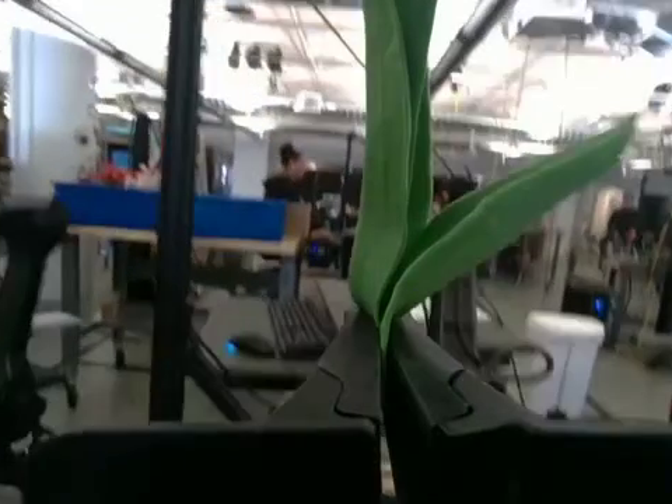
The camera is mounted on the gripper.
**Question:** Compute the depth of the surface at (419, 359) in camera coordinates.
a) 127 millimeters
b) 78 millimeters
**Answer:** b) 78 millimeters

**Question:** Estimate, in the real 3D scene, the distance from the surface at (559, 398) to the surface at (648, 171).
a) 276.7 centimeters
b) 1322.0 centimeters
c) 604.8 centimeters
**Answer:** a) 276.7 centimeters

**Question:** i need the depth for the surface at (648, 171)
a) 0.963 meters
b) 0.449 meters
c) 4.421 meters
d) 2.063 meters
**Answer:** c) 4.421 meters

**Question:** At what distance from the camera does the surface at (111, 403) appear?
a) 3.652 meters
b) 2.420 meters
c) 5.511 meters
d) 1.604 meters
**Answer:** b) 2.420 meters

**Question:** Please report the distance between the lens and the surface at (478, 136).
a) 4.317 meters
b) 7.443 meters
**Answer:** a) 4.317 meters

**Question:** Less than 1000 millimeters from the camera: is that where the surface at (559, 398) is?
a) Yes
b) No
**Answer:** b) No

